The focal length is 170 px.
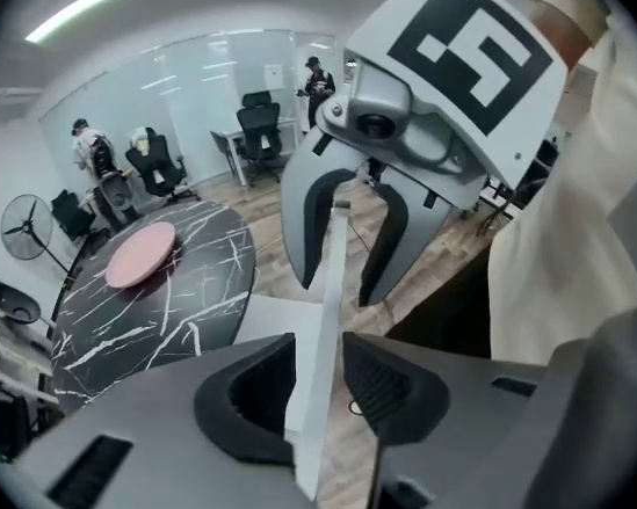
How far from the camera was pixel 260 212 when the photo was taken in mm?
1733

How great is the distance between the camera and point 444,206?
104mm

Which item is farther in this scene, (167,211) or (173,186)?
(173,186)

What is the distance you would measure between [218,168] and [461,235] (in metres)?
3.561

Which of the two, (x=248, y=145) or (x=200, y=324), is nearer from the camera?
(x=200, y=324)

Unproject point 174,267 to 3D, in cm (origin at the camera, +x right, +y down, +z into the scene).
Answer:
(-35.6, 3.4, 36.3)

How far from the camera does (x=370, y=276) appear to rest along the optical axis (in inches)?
5.23

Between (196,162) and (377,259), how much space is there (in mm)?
3300

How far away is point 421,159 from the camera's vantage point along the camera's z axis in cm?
9.3

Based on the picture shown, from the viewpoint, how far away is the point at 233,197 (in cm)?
199.8

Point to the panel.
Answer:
[318,378]

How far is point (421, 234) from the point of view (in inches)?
4.45

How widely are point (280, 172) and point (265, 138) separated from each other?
610 mm

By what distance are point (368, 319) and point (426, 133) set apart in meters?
1.040

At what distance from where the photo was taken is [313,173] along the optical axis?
0.370 feet

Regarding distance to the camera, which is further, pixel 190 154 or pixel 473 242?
pixel 190 154

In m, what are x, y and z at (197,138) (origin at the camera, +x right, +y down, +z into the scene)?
(-1.866, -1.783, 2.077)

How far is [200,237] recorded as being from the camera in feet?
1.428
